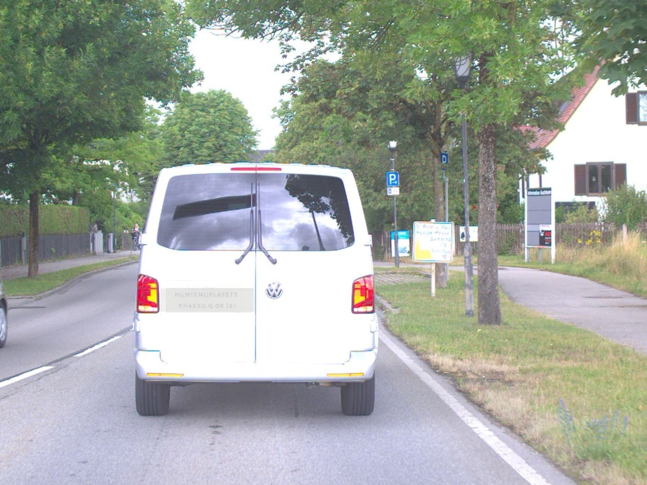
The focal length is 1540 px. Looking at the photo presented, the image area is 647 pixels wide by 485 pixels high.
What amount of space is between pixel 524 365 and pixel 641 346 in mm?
3403

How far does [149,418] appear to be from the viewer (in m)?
11.3

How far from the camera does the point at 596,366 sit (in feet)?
53.1

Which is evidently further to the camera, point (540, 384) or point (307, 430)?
point (540, 384)

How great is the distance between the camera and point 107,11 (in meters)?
32.9

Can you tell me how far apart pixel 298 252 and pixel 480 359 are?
6.44m

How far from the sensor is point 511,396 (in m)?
13.4

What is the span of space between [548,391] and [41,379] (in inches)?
199

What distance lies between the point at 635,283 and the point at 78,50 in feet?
42.6

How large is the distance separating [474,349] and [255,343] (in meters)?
7.73

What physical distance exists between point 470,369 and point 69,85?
17899 mm

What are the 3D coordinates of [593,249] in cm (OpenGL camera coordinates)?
(820, -21, -4685)

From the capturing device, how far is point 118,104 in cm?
3799

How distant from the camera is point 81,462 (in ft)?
32.6

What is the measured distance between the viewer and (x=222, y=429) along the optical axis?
445 inches

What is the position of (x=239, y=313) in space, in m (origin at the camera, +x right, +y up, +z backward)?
(-0.60, -0.50, -10.96)

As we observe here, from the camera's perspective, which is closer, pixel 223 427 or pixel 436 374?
pixel 223 427

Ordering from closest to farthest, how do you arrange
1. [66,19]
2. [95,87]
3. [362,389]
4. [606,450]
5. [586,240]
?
1. [606,450]
2. [362,389]
3. [95,87]
4. [66,19]
5. [586,240]

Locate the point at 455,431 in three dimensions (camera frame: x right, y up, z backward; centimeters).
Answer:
(98, -140, -1142)

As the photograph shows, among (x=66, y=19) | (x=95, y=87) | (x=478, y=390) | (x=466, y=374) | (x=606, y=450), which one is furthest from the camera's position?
(x=66, y=19)

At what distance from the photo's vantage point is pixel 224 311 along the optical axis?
10.9 m

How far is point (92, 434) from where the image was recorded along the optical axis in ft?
36.8
